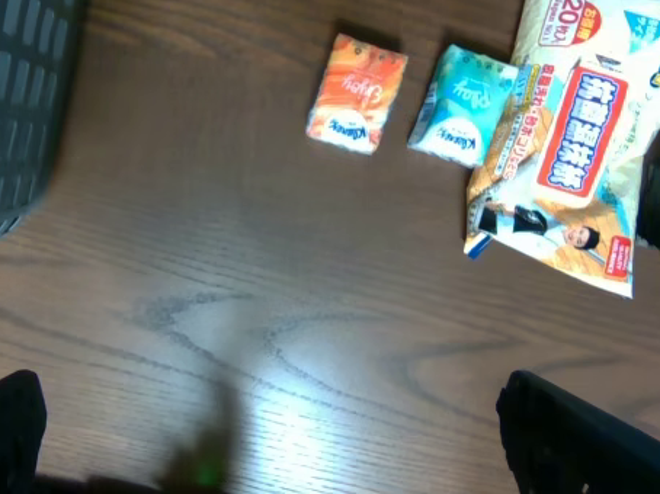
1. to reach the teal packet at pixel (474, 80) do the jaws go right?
Yes
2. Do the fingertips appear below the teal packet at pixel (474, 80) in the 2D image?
Yes
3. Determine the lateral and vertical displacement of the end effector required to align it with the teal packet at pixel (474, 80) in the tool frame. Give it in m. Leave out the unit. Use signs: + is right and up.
[0.144, 0.024]
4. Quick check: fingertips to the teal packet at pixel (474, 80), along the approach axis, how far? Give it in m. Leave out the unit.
0.269
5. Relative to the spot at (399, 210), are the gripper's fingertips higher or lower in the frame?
Lower
